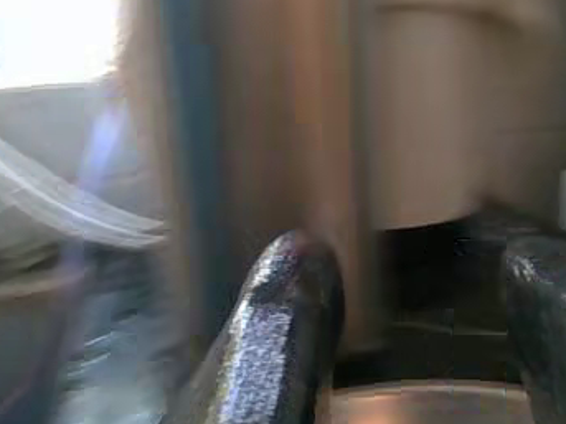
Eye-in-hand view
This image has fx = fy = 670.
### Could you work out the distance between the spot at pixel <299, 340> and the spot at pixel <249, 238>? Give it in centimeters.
23.0

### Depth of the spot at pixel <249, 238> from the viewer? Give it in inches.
11.7

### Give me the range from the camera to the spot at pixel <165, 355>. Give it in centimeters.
34.8

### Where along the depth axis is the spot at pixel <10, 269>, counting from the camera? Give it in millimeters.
478

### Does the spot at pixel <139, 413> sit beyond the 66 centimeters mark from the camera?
no

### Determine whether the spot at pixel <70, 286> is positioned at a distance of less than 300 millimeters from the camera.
no

